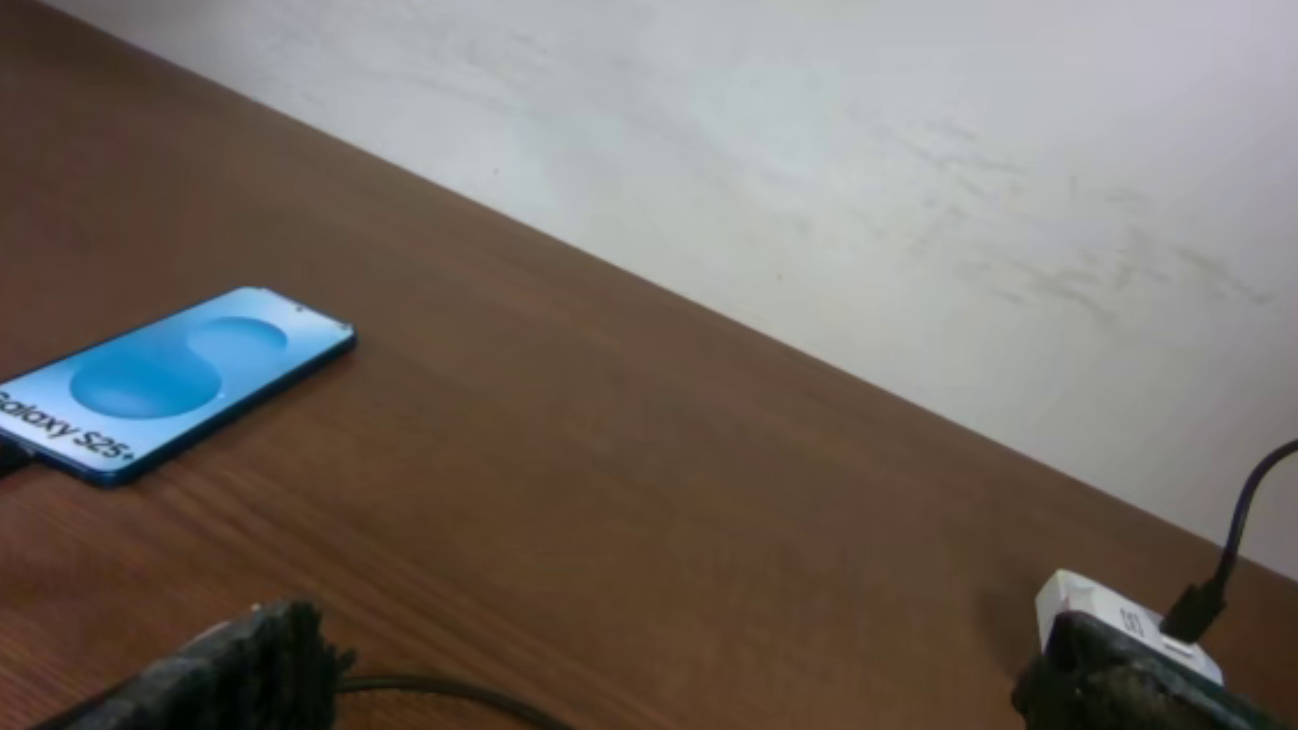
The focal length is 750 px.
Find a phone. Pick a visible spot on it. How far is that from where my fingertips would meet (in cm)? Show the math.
Where the fingertips would meet: pixel (687, 642), depth ≈ 9.5 cm
Phone: pixel (107, 412), depth ≈ 31.2 cm
Ahead = object depth − fingertip depth = 31.2 − 9.5 = 21.7 cm
Right of the fingertips ≈ -24.4 cm
Down from the fingertips ≈ -1.6 cm
Straight-line distance = √(ahead² + right² + down²) = √(21.7² + (-24.4)² + (-1.6)²) = 32.7 cm
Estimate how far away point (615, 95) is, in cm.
60.2
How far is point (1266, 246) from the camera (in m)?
0.51
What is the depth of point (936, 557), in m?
0.45
